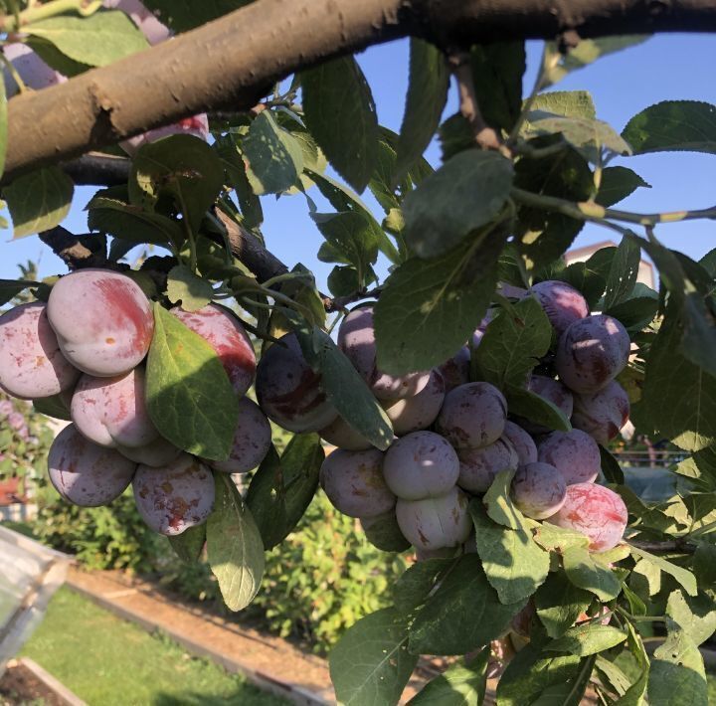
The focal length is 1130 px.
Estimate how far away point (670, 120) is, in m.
0.47
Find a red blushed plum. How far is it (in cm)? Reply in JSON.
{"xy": [100, 321], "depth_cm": 42.1}
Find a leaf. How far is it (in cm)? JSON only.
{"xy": [190, 391], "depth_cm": 43.0}
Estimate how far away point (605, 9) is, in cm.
33.2
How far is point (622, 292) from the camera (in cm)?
59.3
